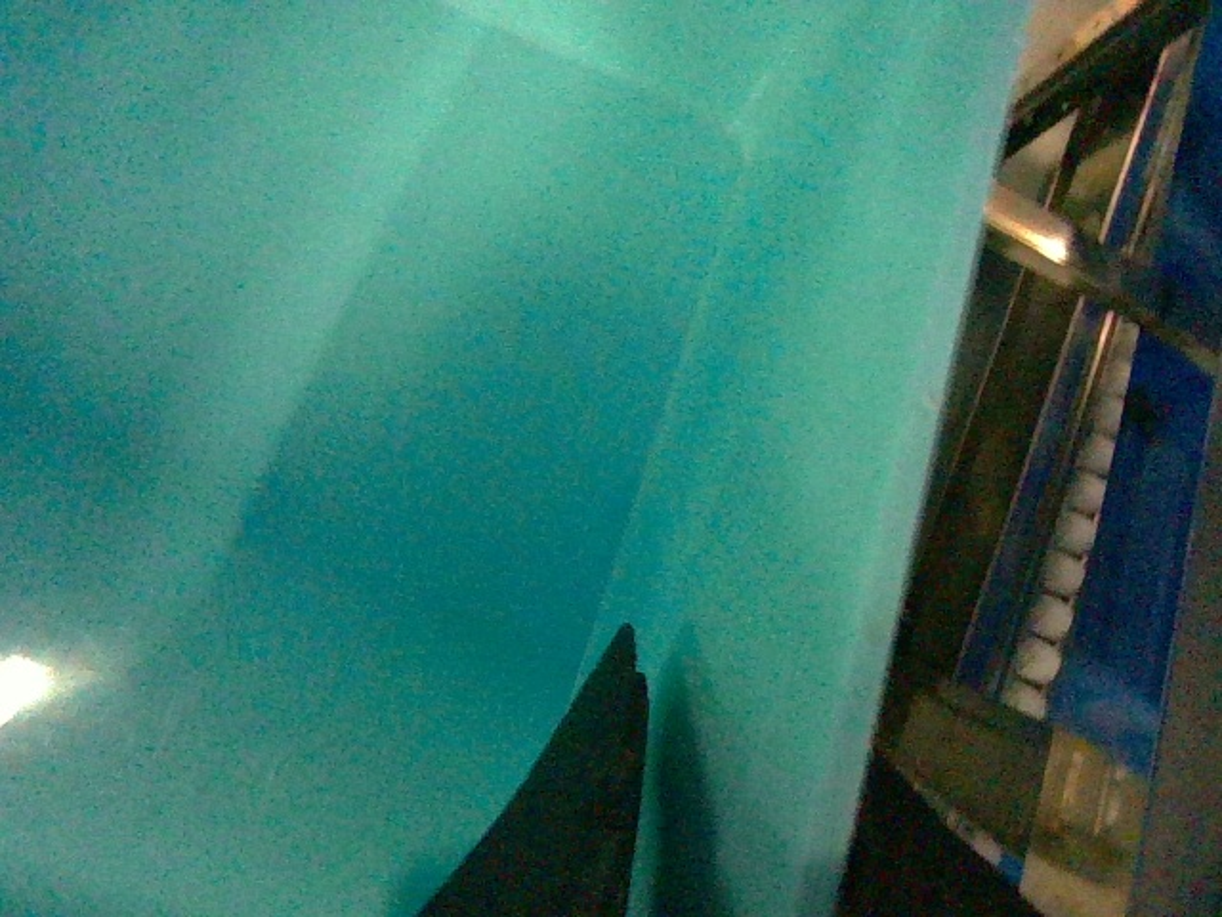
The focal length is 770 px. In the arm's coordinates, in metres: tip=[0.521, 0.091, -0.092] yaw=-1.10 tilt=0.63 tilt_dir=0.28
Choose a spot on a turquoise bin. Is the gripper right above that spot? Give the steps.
Turquoise bin: pixel (455, 339)
Spot straight below the gripper: (692, 646)
Error right in the picture: about -0.039 m
Error up in the picture: about 0.058 m
Picture right, in the arm's axes = (cos(yaw), sin(yaw)) = (cos(-1.10), sin(-1.10)) = (0.454, -0.891)
Picture up, in the arm's axes = (-sin(yaw), cos(yaw)) = (0.891, 0.454)
Move = error right * picture right + error up * picture up = -0.039 * (0.454, -0.891) + 0.058 * (0.891, 0.454) = (0.034, 0.061) m
New position = tip + move = (0.521, 0.091) + (0.034, 0.061) = (0.555, 0.152) m
Length of the move = sqrt(0.034^2 + 0.061^2) = 0.070 m
Lined up (within 0.02 m)? 0.070 >= 0.02, so no
